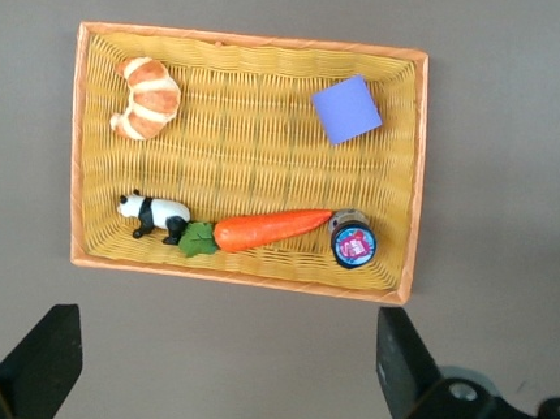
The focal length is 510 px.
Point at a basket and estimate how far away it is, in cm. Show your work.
Location: (246, 150)
Endpoints: (74, 148), (422, 177)
Span in the image = √((422 - 74)² + (177 - 148)²) = 349 px
Real span ≈ 39.5 cm
Depth = focal length × real span / span in the image = 510 × 39.5 / 349 = 57.7 cm
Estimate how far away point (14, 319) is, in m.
0.662
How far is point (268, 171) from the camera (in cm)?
62.2
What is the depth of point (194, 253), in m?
0.602
